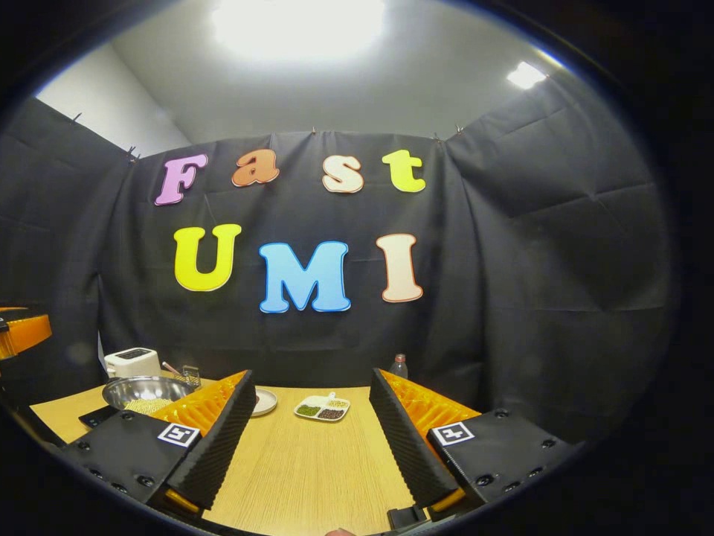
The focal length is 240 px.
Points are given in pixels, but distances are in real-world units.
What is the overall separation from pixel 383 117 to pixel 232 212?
2.018 m

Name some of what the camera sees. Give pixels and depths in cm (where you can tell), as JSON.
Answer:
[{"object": "white divided dish", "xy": [323, 407], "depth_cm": 63.4}, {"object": "pot", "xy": [143, 391]}]

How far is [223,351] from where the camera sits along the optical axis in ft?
2.677

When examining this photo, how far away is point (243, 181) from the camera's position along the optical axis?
0.993 m

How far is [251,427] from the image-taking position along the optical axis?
1.573 feet

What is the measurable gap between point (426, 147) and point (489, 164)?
0.462 meters

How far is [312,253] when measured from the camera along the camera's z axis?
37.34 inches

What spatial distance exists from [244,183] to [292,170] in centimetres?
24.7

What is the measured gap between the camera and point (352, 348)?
89.5 centimetres

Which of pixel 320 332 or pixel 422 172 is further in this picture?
pixel 422 172

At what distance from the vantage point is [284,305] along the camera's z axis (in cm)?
88.7

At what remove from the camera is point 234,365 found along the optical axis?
813mm

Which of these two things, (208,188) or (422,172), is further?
(422,172)

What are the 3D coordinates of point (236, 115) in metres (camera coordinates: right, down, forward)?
(-1.122, -1.815, 1.740)

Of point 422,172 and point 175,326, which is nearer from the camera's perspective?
point 175,326

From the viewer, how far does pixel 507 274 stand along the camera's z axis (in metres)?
0.752

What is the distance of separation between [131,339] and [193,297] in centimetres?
44.7

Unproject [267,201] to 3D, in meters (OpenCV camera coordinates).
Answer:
(-0.392, -0.345, 0.981)
